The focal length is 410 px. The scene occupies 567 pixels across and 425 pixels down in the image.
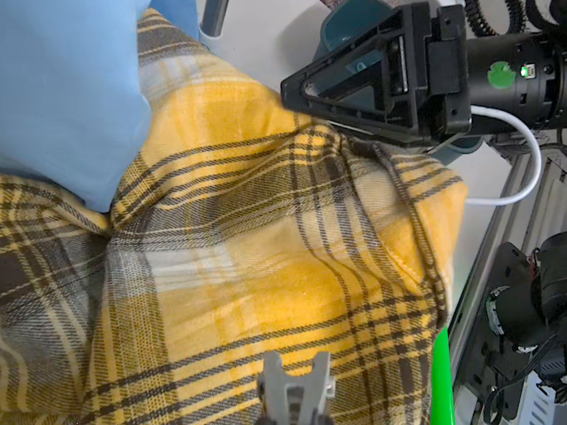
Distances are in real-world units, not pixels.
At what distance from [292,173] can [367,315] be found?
0.079 m

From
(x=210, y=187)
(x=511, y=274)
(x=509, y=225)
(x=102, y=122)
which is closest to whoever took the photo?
(x=102, y=122)

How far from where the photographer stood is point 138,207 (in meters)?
0.212

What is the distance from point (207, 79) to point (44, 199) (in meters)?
0.101

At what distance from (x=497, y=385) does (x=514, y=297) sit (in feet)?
0.290

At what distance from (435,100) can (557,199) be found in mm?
524

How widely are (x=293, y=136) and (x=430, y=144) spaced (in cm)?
7.8

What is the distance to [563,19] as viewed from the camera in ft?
0.723

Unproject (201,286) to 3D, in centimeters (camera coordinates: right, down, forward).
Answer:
(-3.9, 3.4, 20.3)

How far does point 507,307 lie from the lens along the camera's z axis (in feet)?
1.482

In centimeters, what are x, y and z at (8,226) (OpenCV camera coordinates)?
(-11.7, 0.5, 18.0)

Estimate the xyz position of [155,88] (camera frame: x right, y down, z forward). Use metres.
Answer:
(-0.069, -0.063, 0.226)

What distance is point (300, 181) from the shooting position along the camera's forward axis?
222mm

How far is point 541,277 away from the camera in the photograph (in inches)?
15.44

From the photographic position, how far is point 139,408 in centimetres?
17.9

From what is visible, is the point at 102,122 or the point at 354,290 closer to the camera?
the point at 102,122

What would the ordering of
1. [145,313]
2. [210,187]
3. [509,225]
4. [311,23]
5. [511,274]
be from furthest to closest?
[311,23] → [509,225] → [511,274] → [210,187] → [145,313]

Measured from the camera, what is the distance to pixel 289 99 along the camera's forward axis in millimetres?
247

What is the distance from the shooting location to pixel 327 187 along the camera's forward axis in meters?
0.219

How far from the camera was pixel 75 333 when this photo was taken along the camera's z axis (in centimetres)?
18.7

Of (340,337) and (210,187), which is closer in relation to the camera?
(340,337)

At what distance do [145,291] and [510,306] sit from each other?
0.407 m

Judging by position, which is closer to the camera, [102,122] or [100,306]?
[102,122]
